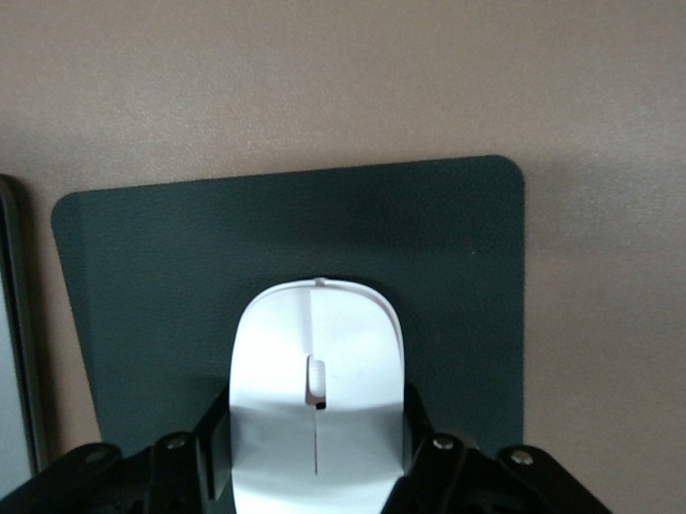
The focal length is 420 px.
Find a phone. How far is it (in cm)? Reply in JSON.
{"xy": [23, 441], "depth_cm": 14.8}
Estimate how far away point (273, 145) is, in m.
0.14
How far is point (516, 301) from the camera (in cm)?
15.0
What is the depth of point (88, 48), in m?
0.13
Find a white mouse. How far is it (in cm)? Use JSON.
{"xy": [317, 379], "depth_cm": 13.1}
